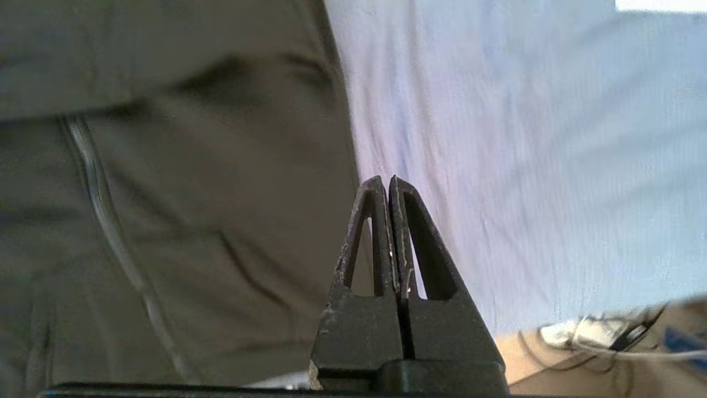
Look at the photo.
how about the spot at pixel column 370, row 17, is it farther than 0.27 m from the camera
yes
The spot at pixel column 311, row 329 — depth (m)? A rough figure will do.
0.39
How far is the spot at pixel column 94, row 95 away from the spot at pixel column 320, row 278 (m)? A rough figure will do.
0.30
Camera distance of the spot at pixel column 94, row 95 (m)? A rough figure will do.
0.36
